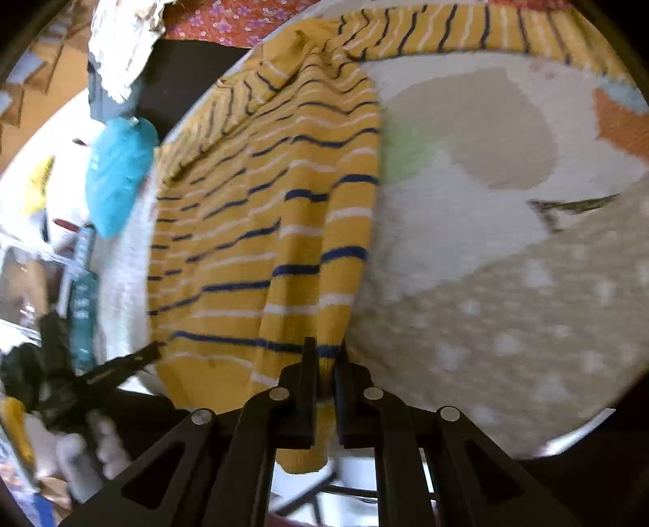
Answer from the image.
(1) Between the teal cloth at [118, 174] and the point at [347, 429], what's the distance? (in metres) Answer in JSON.
Solution: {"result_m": 0.762}
(2) From this vantage point, how far off is the point at [259, 302]? (in metres) Answer in JSON.
Solution: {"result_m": 0.159}
(3) Under 0.1 m from the camera, the point at [347, 429]? Answer in JSON.
Solution: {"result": true}
(4) Which is farther out, the teal cloth at [118, 174] or the point at [471, 365]? Answer in JSON.
Solution: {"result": "teal cloth at [118, 174]"}
(5) For the log: distance between the point at [471, 365] and the point at [311, 268]? (in metres) Answer in JSON.
Solution: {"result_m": 0.096}
(6) Please compute the straight-line distance between the point at [276, 336] and the point at [505, 198]. (in metres) Answer in JSON.
Solution: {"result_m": 0.141}
